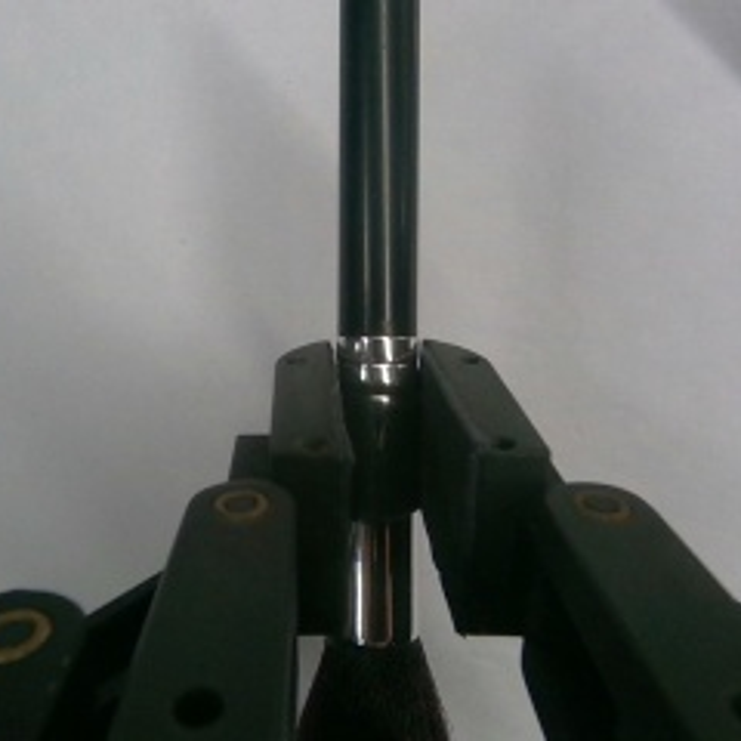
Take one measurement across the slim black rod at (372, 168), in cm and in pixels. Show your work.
Physical span ≈ 1.0 cm
Endpoints: (341, 168), (415, 168)
Span in the image = 415 - 341 = 74 px
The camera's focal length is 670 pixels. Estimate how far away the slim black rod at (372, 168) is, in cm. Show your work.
Distance from the camera = focal length × physical span / span in the image = 670 × 1.0 / 74 = 9.1 cm
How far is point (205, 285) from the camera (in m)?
0.163
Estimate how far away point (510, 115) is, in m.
0.165
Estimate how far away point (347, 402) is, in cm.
9.4
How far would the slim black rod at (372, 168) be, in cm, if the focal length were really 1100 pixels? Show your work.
Distance from the camera = focal length × physical span / span in the image = 1100 × 1.0 / 74 = 14.9 cm
